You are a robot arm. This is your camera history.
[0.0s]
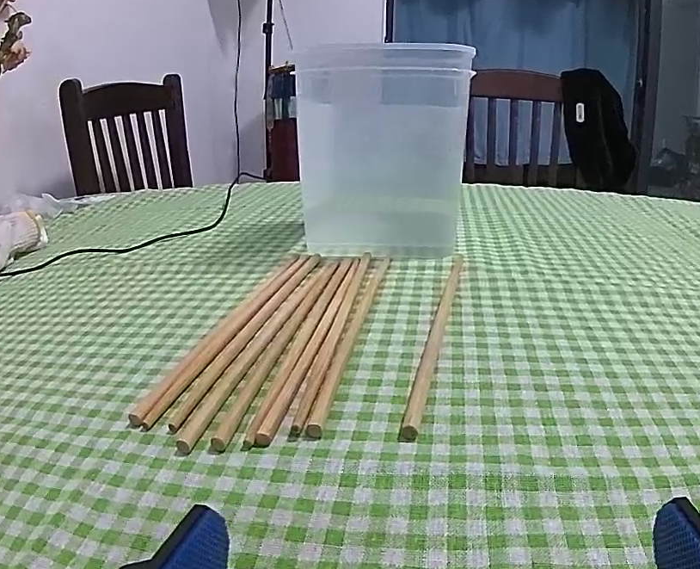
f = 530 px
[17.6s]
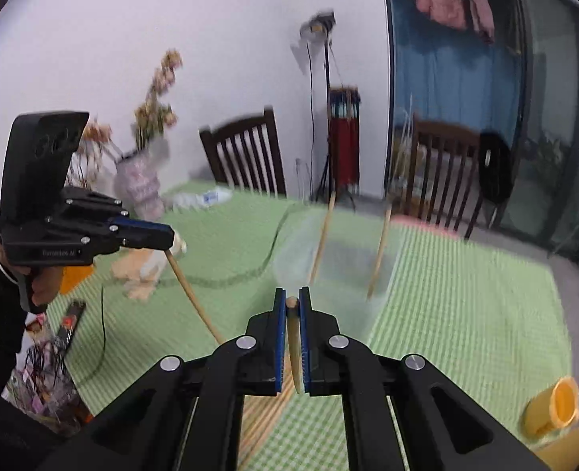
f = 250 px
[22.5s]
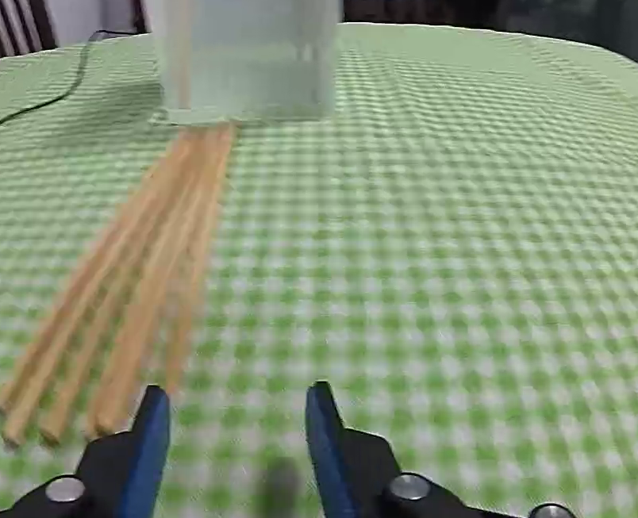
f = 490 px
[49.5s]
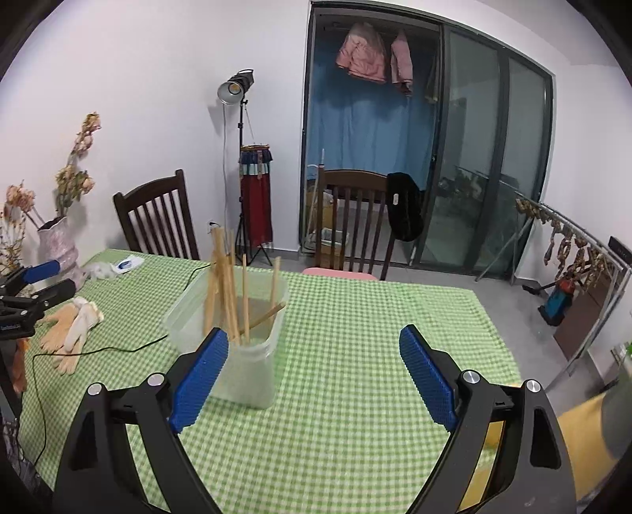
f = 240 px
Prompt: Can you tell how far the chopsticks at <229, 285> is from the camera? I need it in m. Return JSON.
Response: {"value_m": 0.359}

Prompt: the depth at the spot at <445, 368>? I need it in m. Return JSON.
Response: {"value_m": 0.076}

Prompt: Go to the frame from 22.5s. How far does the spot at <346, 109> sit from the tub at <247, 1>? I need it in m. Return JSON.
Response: {"value_m": 0.110}

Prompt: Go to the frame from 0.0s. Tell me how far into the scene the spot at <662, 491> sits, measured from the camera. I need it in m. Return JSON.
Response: {"value_m": 0.161}

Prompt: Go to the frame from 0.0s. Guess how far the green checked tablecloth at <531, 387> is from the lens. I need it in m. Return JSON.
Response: {"value_m": 0.239}

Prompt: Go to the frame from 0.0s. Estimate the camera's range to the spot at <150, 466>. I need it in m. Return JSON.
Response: {"value_m": 0.197}

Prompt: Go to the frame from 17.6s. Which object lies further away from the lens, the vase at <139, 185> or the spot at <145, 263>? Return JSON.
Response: {"value": "vase at <139, 185>"}

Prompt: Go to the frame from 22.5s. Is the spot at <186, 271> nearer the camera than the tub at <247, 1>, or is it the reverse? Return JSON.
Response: {"value": "spot at <186, 271>"}

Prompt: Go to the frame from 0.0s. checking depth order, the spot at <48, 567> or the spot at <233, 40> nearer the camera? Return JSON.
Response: {"value": "spot at <48, 567>"}

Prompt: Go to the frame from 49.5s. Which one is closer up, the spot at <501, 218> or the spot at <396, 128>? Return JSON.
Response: {"value": "spot at <501, 218>"}

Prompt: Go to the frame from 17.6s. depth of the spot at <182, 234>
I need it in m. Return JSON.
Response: {"value_m": 0.659}

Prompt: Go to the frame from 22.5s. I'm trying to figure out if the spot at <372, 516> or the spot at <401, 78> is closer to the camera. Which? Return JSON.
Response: {"value": "spot at <372, 516>"}

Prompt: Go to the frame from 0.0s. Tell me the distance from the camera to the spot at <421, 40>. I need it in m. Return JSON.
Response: {"value_m": 3.047}

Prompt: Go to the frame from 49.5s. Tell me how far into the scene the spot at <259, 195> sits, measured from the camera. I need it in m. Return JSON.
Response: {"value_m": 1.652}

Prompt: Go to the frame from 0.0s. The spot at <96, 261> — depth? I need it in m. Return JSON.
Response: {"value_m": 0.488}

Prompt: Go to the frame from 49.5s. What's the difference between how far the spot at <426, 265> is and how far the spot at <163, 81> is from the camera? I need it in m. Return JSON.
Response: {"value_m": 1.349}

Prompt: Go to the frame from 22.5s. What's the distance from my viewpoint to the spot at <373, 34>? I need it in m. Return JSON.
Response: {"value_m": 0.587}

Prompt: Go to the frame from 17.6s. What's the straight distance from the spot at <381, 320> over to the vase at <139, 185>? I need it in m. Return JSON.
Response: {"value_m": 0.743}

